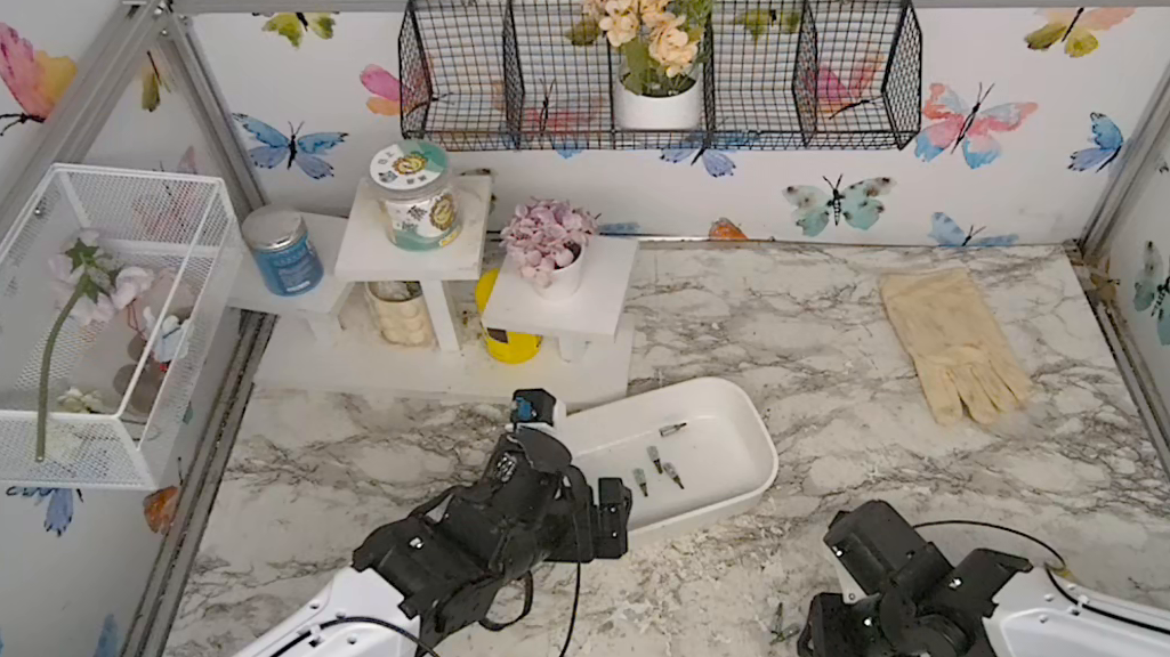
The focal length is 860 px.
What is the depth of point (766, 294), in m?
1.185
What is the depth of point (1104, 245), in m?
1.239
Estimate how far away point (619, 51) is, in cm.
82.7
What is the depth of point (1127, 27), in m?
1.013
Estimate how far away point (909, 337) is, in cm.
112.8
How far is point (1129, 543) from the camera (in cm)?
94.5
